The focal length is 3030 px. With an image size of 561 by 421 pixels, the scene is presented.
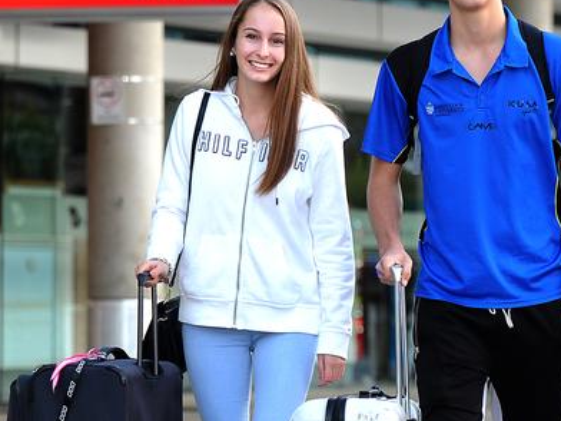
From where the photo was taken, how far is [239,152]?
8351 millimetres

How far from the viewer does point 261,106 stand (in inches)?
334

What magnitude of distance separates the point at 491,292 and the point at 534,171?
1.07 ft

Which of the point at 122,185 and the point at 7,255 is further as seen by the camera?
the point at 7,255

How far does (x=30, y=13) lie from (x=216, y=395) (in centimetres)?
1057

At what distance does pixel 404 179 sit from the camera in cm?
3586

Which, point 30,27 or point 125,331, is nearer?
point 125,331

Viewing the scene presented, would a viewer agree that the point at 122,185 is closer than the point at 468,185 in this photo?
No

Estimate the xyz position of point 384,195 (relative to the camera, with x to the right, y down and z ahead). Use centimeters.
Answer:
(27, -4, 800)

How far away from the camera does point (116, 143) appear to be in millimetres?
22121

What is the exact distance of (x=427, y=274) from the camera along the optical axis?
25.6ft

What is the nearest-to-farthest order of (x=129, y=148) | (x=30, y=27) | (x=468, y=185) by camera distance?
(x=468, y=185), (x=129, y=148), (x=30, y=27)

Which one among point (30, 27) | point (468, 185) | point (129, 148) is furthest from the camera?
point (30, 27)

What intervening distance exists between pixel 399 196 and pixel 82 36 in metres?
20.7

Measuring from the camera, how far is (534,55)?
7.73 meters

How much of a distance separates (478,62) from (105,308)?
14802mm

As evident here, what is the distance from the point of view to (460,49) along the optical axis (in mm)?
7807

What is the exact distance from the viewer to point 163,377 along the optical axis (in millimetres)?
7687

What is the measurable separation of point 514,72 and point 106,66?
14623mm

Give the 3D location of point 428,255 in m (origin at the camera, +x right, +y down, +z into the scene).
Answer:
(0.38, 0.12, 7.80)

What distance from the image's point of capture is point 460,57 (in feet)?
25.5

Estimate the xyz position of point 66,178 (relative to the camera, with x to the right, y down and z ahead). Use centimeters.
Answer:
(-212, -32, 3016)

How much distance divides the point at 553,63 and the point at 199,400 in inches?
55.6
